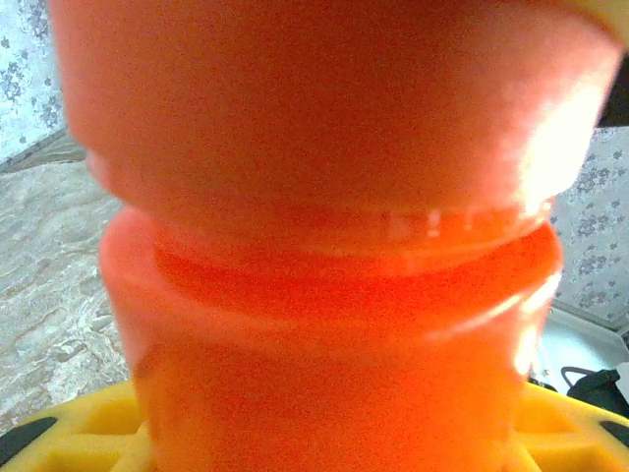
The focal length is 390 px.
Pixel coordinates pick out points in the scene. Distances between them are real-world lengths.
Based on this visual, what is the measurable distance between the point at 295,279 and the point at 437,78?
2.9 cm

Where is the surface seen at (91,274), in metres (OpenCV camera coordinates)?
(-0.258, 0.043, 0.433)

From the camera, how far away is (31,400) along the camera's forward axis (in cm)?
32.9

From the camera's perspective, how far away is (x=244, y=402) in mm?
49

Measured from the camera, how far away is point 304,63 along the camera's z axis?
39mm

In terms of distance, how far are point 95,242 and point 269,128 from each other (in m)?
0.50

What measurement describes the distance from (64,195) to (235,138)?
1.844 ft

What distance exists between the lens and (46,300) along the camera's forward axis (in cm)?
39.5

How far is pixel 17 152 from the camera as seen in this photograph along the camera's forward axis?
521 millimetres

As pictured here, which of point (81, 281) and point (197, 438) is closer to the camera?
point (197, 438)

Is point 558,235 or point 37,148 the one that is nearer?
point 37,148

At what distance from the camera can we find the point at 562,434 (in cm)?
6.1

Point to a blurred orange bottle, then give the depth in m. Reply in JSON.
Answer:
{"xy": [324, 295], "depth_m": 0.049}

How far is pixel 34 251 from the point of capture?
1.407ft

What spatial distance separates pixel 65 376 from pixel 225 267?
1.289 ft

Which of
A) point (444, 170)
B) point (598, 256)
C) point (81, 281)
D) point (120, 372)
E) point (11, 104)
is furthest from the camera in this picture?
point (598, 256)

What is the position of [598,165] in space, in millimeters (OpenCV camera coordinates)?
(410, -104, 561)

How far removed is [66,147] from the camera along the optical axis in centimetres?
56.3
